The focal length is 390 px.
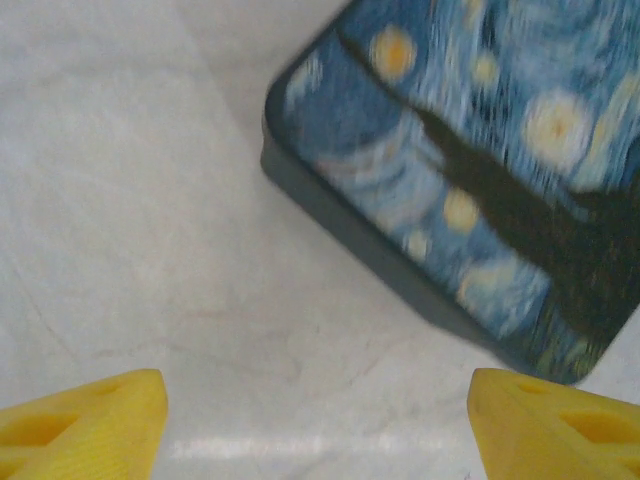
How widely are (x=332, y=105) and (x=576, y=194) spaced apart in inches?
3.10

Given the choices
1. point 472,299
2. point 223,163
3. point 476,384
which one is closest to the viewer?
point 476,384

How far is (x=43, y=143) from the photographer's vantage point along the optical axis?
0.521ft

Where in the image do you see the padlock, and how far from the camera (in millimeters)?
[470, 180], 111 millimeters

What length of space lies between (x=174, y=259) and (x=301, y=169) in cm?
9.0

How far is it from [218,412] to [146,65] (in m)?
0.153

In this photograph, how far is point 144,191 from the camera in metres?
0.166

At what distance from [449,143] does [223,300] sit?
113 mm

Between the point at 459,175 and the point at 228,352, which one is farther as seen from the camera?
the point at 228,352

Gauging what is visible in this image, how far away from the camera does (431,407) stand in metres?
0.191

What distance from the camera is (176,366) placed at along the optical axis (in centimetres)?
16.9

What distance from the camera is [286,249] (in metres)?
0.177

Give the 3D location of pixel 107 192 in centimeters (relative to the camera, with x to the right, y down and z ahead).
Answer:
(-8.7, -2.0, 16.3)

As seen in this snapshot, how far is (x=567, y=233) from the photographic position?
0.117 metres

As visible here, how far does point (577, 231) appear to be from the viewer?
0.118 metres

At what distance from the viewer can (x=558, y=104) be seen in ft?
0.379

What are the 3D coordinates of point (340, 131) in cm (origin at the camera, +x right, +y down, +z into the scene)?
(0.7, -2.9, 10.4)

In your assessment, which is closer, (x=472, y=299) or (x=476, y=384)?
(x=476, y=384)
